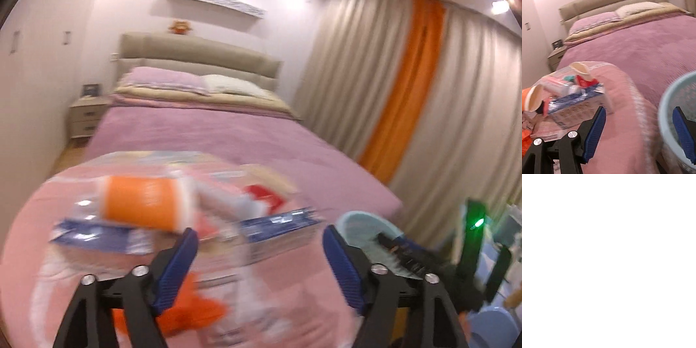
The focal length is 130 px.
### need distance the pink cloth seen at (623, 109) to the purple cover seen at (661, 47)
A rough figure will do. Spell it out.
Six hundred ninety-five millimetres.

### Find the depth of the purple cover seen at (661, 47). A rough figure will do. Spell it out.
Seven hundred seventy-eight millimetres.

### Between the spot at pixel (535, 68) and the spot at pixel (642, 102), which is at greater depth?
The spot at pixel (535, 68).

